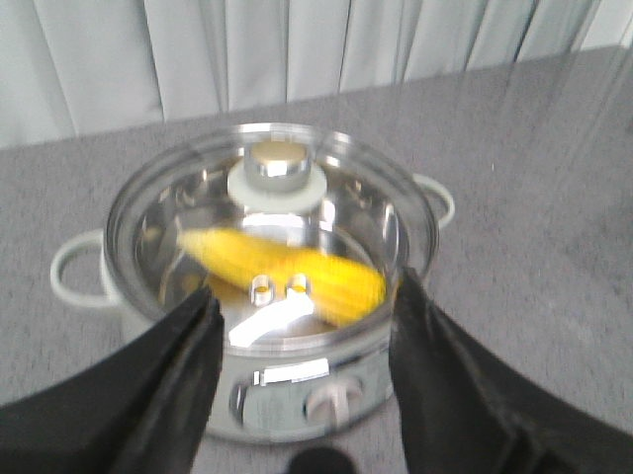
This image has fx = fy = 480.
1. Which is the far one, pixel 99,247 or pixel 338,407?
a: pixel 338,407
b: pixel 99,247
b
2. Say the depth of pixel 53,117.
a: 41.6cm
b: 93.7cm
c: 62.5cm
c
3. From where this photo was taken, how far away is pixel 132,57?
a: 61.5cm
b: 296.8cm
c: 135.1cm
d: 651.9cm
a
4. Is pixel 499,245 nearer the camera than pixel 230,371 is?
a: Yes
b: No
b
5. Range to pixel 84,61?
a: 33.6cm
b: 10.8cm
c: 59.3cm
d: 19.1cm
c
